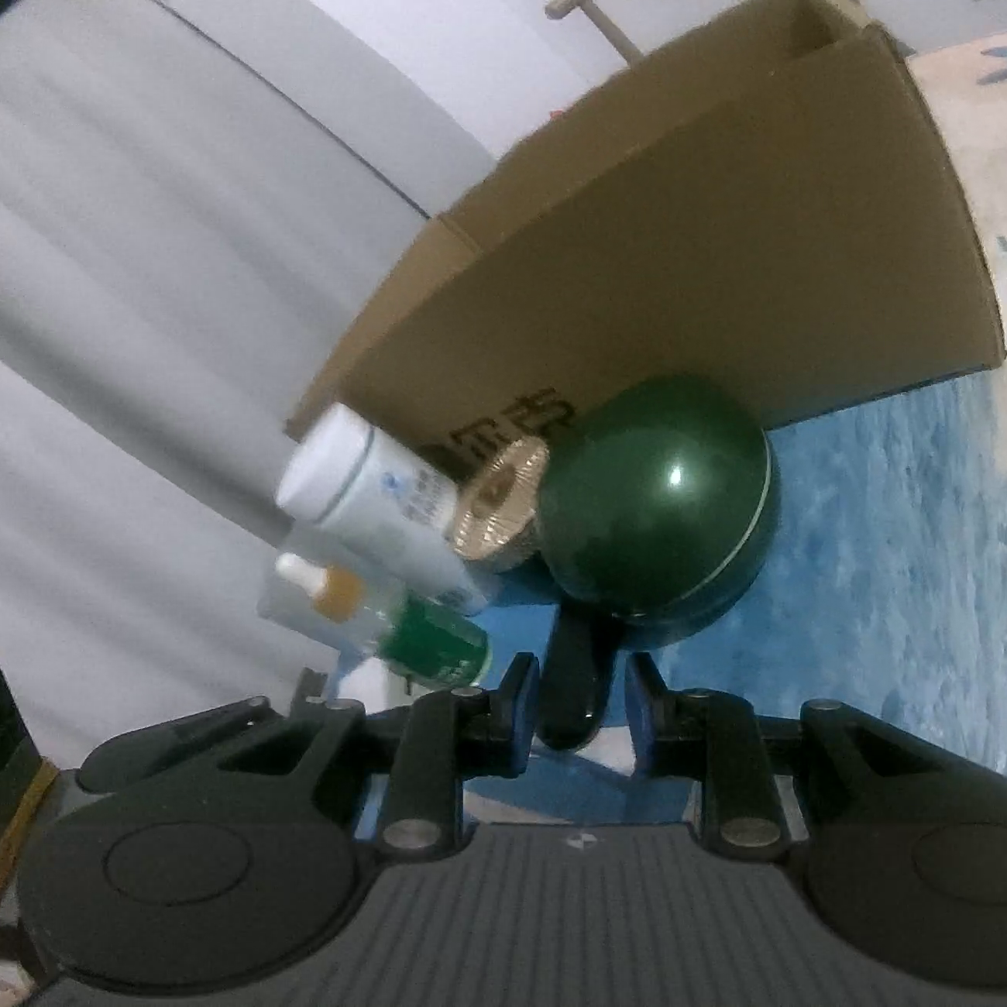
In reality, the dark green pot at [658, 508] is 7 cm wide.
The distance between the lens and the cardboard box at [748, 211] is 14 cm.
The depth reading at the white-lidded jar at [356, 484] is 21 cm.
